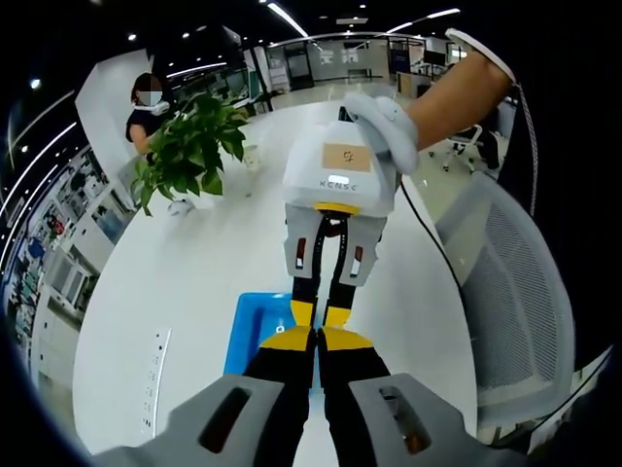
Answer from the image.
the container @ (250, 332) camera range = 305 millimetres.
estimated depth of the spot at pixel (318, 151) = 104 millimetres.
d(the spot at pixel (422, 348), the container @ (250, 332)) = 278 millimetres.
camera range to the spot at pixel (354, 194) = 101 millimetres.
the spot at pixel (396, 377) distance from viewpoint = 54 millimetres.
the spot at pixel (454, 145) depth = 1646 millimetres.
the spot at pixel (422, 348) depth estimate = 248 millimetres.
